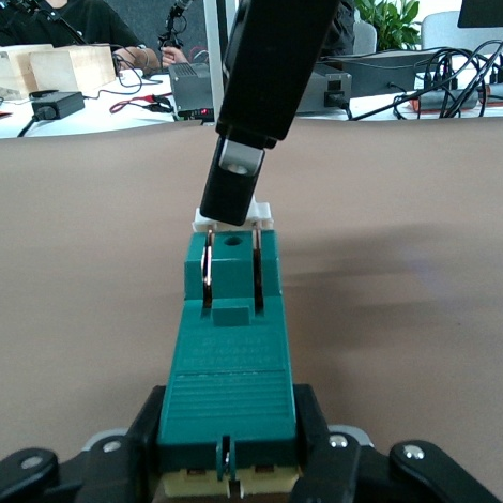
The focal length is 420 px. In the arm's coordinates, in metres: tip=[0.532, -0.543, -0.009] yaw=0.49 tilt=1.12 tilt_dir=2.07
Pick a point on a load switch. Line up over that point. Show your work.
Load switch: at (232, 341)
Where the gripper would land: (234, 407)
Offset right in the picture ≈ 0.001 m
Offset up in the picture ≈ 0.003 m
Picture right, in the arm's axes = (cos(yaw), sin(yaw)) = (cos(0.49), sin(0.49)) = (0.882, 0.471)
Picture up, in the arm's axes = (-sin(yaw), cos(yaw)) = (-0.471, 0.882)
Move = offset right * picture right + offset up * picture up = 0.001 * (0.882, 0.471) + 0.003 * (-0.471, 0.882) = (-0.001, 0.003) m
Target = tip + move = (0.532, -0.543) + (-0.001, 0.003) = (0.531, -0.540) m
Length of the move = sqrt((-0.001)^2 + 0.003^2) = 0.003 m
Lined up already (within 0.02 m)? 0.003 < 0.02, so yes
